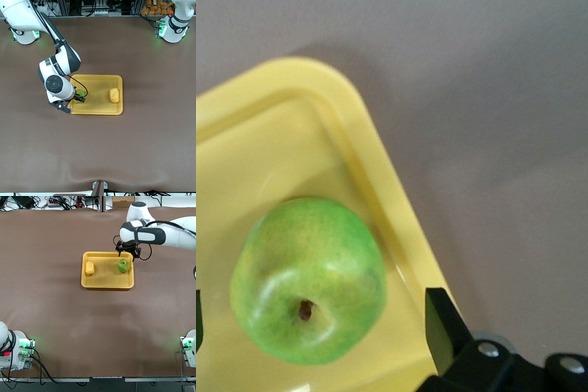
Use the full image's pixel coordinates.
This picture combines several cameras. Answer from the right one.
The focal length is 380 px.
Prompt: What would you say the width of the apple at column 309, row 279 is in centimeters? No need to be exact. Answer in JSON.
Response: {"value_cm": 8}

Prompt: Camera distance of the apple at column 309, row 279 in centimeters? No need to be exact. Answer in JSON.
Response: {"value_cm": 17}

